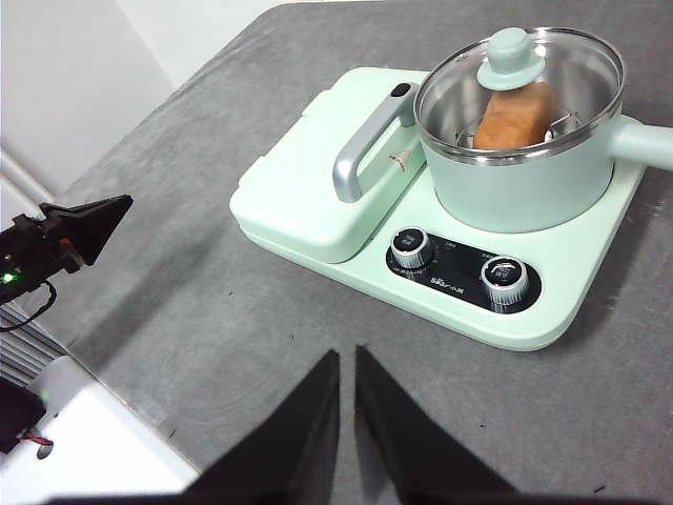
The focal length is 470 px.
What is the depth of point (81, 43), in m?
1.366
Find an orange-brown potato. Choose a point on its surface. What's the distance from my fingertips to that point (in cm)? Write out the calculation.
Where the fingertips would meet: at (348, 364), depth ≈ 12.3 cm
Orange-brown potato: at (517, 120), depth ≈ 37.1 cm
Ahead = object depth − fingertip depth = 37.1 − 12.3 = 24.8 cm
Right of the fingertips ≈ 13.4 cm
Down from the fingertips ≈ -13.1 cm
Distance = √(ahead² + right² + down²) = √(24.8² + 13.4² + (-13.1)²) = 31.1 cm
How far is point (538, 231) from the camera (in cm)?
39.5
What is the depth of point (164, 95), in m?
1.594
